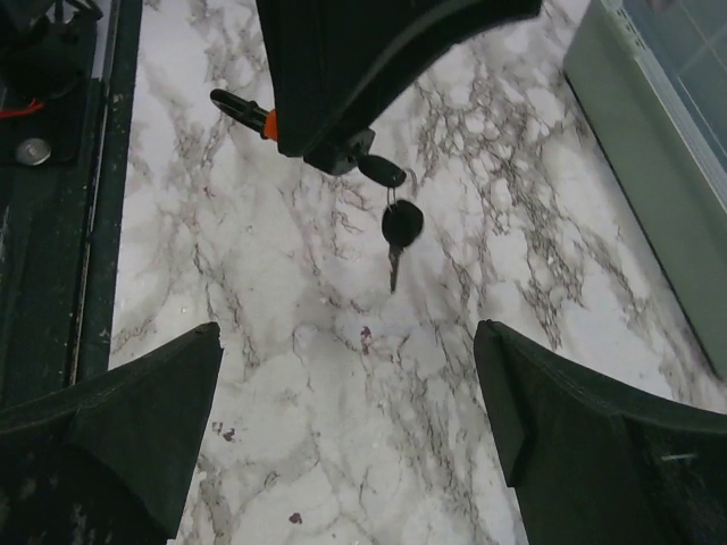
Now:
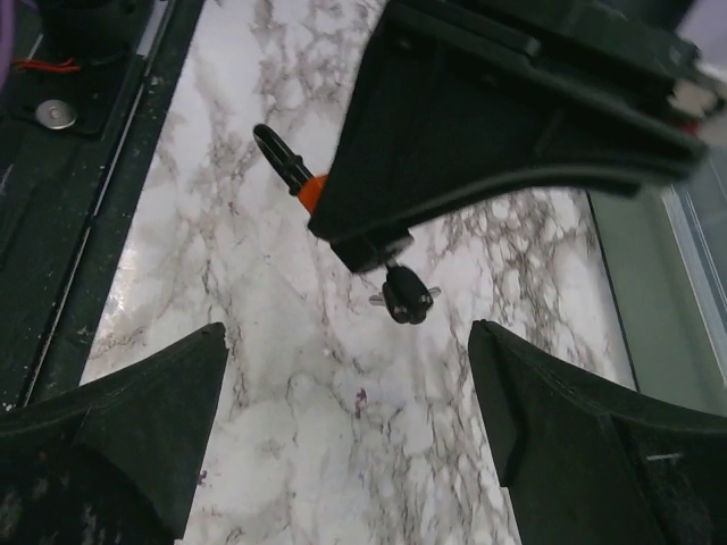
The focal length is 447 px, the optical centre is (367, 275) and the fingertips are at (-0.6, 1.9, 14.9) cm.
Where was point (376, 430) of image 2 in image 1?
[386, 361]
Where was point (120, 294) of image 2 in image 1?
[125, 293]
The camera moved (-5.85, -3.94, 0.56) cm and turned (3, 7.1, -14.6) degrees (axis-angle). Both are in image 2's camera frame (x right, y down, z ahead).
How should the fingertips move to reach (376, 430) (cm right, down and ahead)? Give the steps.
Same point in image 1: (386, 361)
Lens distortion: small
With the camera's turn undone = (386, 361) rotated by (-3, -7.1, 14.6) degrees = (305, 381)
Shift in x = 305 - 376 = -71 px
Pixels from centre = 305 - 367 = -62 px
Depth = (focal length × move right - pixels from centre × move ahead) / shift = (447 × (-5.85) - (-62) × 0.56) / (-71) = (-2614.95 - (-34.72)) / (-71) = -2580.23 / (-71) = 36.3 cm
Right of the camera = (x - centre x) × depth / focal length = (376 - 367) × 36.3 / 447 = 0.7 cm
Down from the camera = (y - centre y) × depth / focal length = (430 - 275) × 36.3 / 447 = 12.6 cm
Offset = (right, down, depth) - fingertips = (0.7, 12.6, 36.3) - (-0.6, 1.9, 14.9) = (1.3, 10.7, 21.4) cm
Would the fingertips close on that exact spot? no
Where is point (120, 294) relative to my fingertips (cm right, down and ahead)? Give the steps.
Same point in image 1: (125, 293)
Lens distortion: small
With the camera's turn undone = (125, 293) rotated by (-3, -7.1, 14.6) degrees = (49, 245)
Shift in x = 49 - 120 = -71 px
Pixels from centre = 49 - 367 = -318 px
Depth = (focal length × move right - pixels from centre × move ahead) / shift = (447 × (-5.85) - (-318) × 0.56) / (-71) = (-2614.95 - (-178.08)) / (-71) = -2436.87 / (-71) = 34.3 cm
Right of the camera = (x - centre x) × depth / focal length = (120 - 367) × 34.3 / 447 = -19.0 cm
Down from the camera = (y - centre y) × depth / focal length = (294 - 275) × 34.3 / 447 = 1.5 cm
Offset = (right, down, depth) - fingertips = (-19.0, 1.5, 34.3) - (-0.6, 1.9, 14.9) = (-18.4, -0.4, 19.4) cm
Would the fingertips close on that exact spot? no
